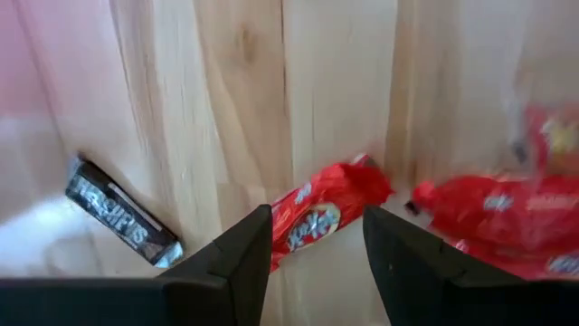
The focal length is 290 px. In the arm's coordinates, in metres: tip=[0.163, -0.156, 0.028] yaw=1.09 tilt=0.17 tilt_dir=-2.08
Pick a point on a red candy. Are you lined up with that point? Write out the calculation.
Red candy: pixel (326, 213)
Spot straight below the gripper: (323, 191)
Offset right in the image: about 0.001 m
Offset up in the image: about -0.011 m
Image right, in the arm's axes = (cos(yaw), sin(yaw)) = (cos(1.09), sin(1.09)) = (0.462, 0.887)
Image up, in the arm's axes = (-sin(yaw), cos(yaw)) = (-0.887, 0.462)
Move = offset right * image right + offset up * image up = 0.001 * (0.462, 0.887) + (-0.011) * (-0.887, 0.462) = (0.010, -0.004) m
Target = tip + move = (0.163, -0.156) + (0.010, -0.004) = (0.173, -0.160) m
Distance to move = sqrt(0.010^2 + (-0.004)^2) = 0.011 m
Lined up (within 0.02 m)? 0.011 < 0.02, so yes
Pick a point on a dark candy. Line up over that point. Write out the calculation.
Dark candy: pixel (122, 213)
Spot straight below the gripper: (323, 191)
Offset right in the image: about -0.119 m
Offset up in the image: about -0.029 m
Image right, in the arm's axes = (cos(yaw), sin(yaw)) = (cos(1.09), sin(1.09)) = (0.462, 0.887)
Image up, in the arm's axes = (-sin(yaw), cos(yaw)) = (-0.887, 0.462)
Move = offset right * image right + offset up * image up = -0.119 * (0.462, 0.887) + (-0.029) * (-0.887, 0.462) = (-0.029, -0.119) m
Target = tip + move = (0.163, -0.156) + (-0.029, -0.119) = (0.134, -0.275) m
Distance to move = sqrt((-0.029)^2 + (-0.119)^2) = 0.122 m
Already lined up (within 0.02 m)? 0.122 >= 0.02, so no
